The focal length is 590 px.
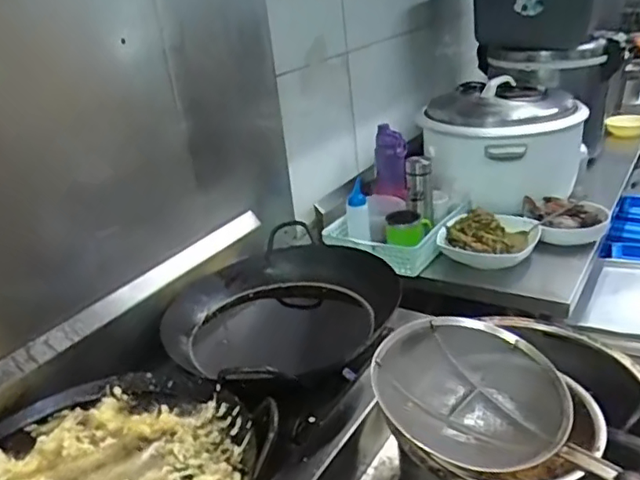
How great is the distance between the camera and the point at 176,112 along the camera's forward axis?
1.08 m

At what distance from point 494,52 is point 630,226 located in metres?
0.82

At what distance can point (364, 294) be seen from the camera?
1.08 m

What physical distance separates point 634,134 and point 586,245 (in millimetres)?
1076

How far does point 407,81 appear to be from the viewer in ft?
5.55

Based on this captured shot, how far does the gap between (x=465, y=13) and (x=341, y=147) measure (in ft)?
2.46

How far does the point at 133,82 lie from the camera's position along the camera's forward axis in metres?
1.05

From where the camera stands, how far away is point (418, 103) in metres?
1.80

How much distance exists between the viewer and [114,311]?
964 mm

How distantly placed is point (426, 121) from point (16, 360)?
3.759ft

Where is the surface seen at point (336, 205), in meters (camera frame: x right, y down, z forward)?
(0.045, -0.091, 1.584)

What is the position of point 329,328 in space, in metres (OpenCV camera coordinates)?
(0.020, 0.183, 1.228)

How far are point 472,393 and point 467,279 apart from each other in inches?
22.28

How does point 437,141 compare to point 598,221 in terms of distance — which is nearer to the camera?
point 598,221

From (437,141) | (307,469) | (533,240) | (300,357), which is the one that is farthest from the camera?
(437,141)

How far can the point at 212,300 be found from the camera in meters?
1.09

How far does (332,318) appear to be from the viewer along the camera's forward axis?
4.028ft

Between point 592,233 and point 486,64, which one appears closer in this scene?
point 592,233

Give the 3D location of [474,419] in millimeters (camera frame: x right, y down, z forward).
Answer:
(202, 235, 773)

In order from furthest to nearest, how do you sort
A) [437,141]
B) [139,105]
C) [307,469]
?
[437,141] → [139,105] → [307,469]

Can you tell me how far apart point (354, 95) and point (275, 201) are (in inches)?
18.80

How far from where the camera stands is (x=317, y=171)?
1723 mm

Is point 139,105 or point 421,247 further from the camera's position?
point 421,247
